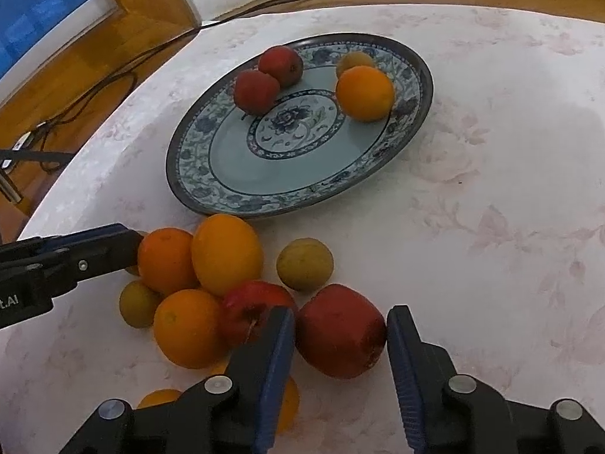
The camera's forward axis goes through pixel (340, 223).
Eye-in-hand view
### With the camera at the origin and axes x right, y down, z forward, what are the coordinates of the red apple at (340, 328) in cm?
(-0.1, 3.4, 11.4)

